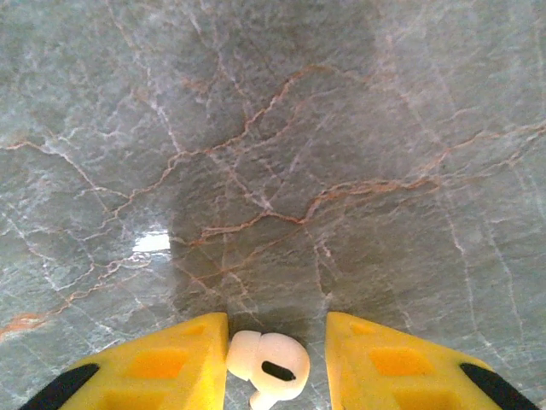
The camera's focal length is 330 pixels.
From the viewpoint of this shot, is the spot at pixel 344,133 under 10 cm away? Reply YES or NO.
YES

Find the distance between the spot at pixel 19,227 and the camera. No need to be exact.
8 cm

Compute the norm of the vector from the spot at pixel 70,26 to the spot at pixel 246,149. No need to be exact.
4 cm

